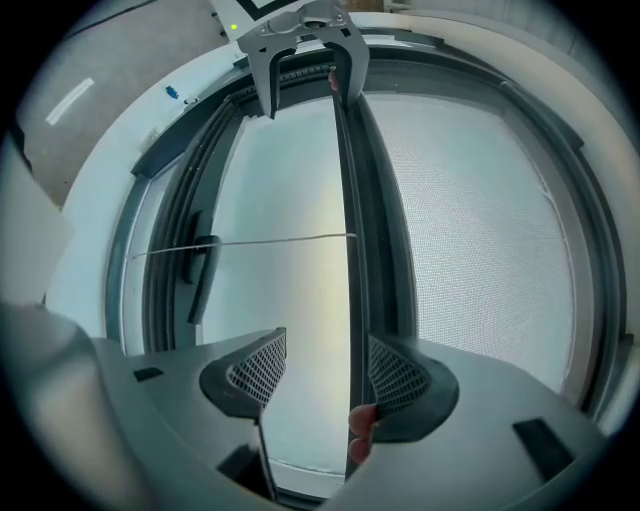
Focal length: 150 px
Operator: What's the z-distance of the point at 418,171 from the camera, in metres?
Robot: 0.184 m
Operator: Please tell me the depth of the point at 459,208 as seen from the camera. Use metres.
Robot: 0.167 m
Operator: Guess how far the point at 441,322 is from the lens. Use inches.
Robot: 5.5 in
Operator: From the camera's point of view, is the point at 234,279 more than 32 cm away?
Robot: no
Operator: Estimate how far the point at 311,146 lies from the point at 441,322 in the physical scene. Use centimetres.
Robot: 32.9 cm
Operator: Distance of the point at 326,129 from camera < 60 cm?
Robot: yes
